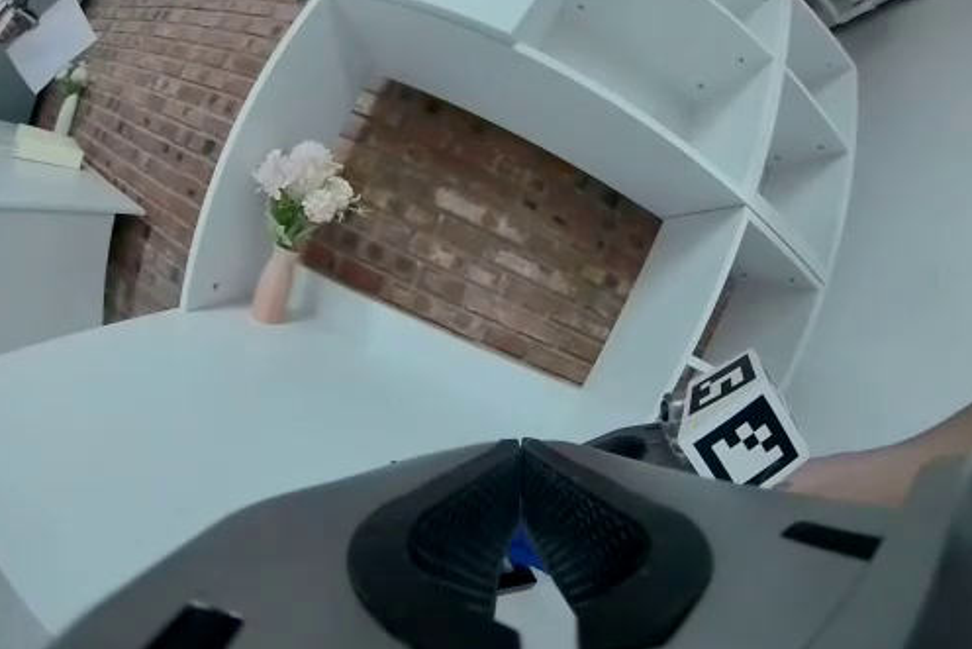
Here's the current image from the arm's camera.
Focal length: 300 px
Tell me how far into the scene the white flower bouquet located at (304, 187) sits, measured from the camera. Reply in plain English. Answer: About 33.4 cm.
